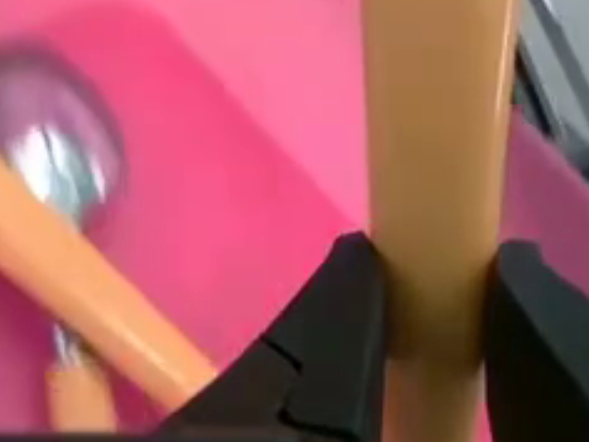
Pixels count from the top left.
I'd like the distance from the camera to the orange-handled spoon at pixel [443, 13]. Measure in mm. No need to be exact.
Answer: 79
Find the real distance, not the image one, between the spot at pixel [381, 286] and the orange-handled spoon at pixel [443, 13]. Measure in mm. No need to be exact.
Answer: 31
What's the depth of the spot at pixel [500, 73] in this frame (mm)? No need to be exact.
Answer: 83
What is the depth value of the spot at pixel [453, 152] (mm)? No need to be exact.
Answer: 86
